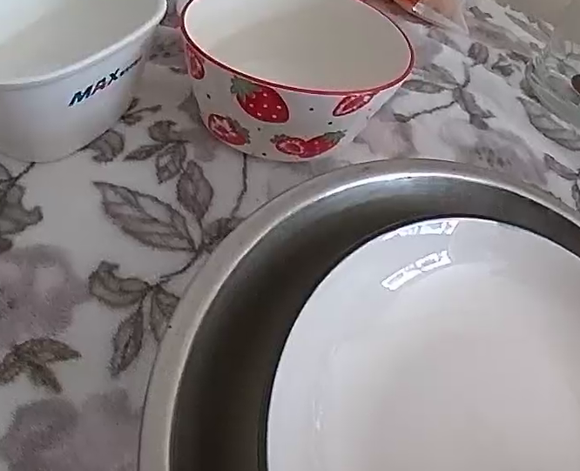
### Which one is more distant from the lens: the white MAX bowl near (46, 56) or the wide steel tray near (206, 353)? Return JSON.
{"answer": "white MAX bowl"}

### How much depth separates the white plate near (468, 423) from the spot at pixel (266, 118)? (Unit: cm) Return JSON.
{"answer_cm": 6.9}

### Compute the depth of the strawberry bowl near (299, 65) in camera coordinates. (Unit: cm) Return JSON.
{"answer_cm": 31.0}

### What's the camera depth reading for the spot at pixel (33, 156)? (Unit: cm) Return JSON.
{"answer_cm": 24.4}

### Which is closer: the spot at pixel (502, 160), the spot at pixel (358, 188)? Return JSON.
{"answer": "spot at pixel (358, 188)"}

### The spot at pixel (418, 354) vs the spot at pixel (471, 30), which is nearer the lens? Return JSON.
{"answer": "spot at pixel (418, 354)"}

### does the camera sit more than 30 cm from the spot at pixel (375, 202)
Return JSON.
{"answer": false}

